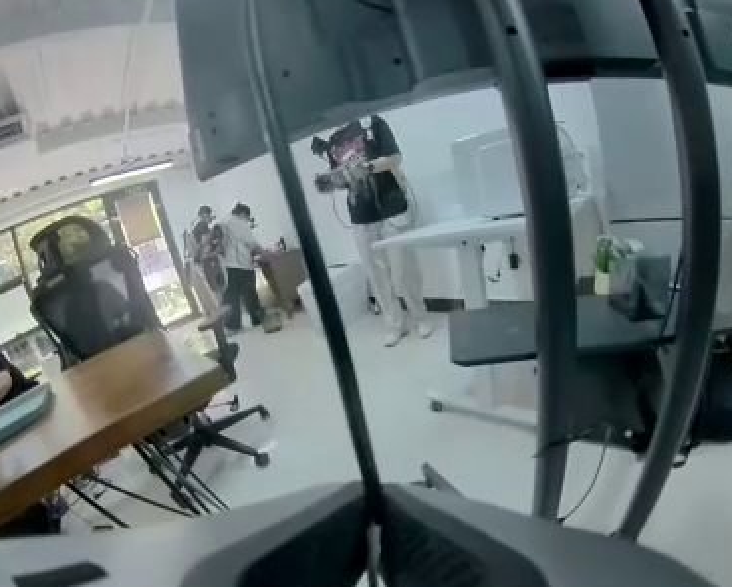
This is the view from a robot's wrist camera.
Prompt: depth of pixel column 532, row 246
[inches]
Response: 12 in

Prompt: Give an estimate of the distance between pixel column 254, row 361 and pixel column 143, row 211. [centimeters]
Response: 400 cm

